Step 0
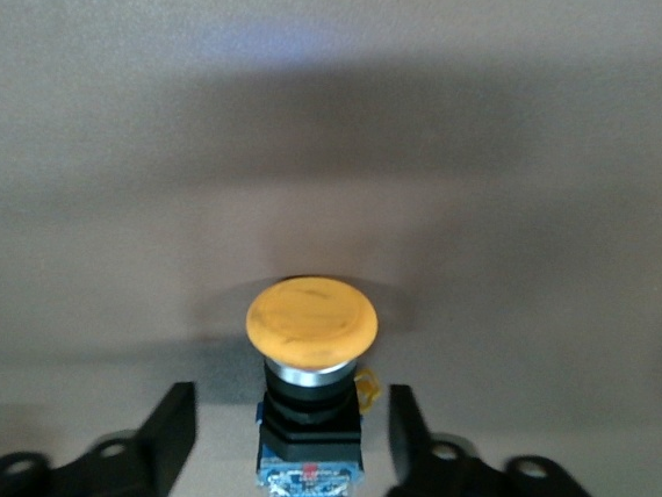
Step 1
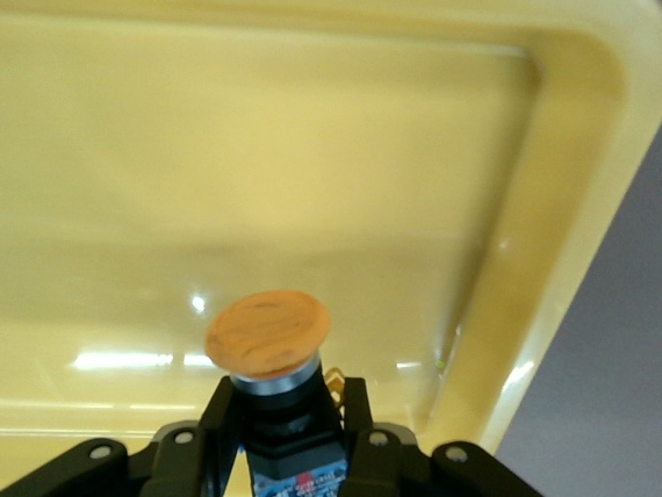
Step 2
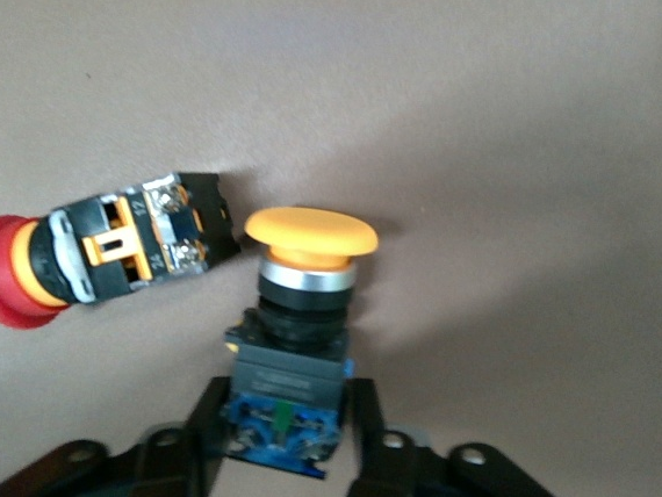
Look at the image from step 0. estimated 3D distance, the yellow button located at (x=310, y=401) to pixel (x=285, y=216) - 5.5 cm.
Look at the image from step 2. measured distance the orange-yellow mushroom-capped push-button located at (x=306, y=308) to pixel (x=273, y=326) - 1.1 cm.
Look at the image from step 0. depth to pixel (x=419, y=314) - 15.5 cm.
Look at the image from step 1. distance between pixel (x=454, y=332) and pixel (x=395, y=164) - 9.2 cm.
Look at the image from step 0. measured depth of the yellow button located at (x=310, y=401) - 12.8 cm.
